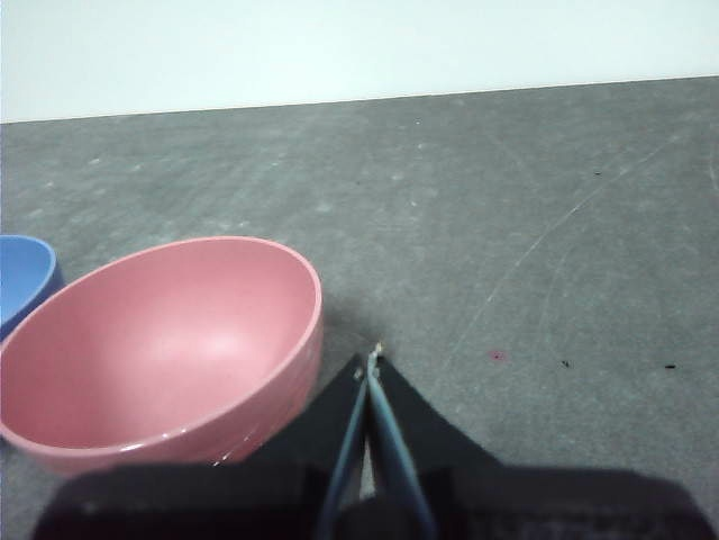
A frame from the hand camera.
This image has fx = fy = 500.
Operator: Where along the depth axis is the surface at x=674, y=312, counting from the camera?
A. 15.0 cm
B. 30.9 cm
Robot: B.
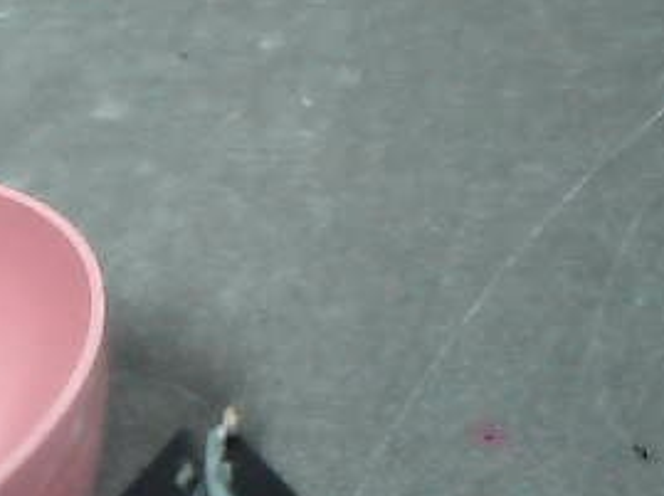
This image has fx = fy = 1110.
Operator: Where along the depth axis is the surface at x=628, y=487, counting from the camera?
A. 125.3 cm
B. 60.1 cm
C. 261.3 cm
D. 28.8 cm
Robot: D.
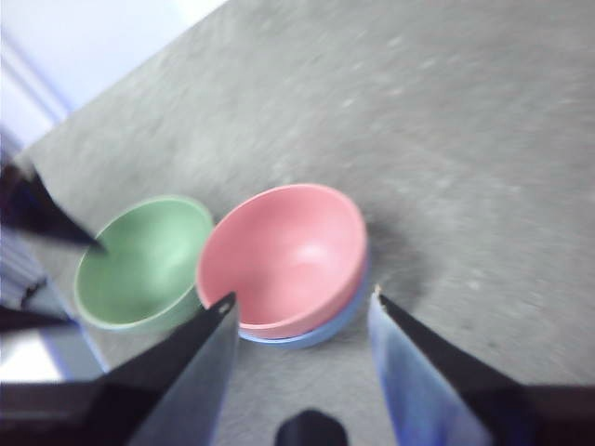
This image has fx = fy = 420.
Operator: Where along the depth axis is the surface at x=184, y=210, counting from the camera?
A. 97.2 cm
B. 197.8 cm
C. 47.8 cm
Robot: C.
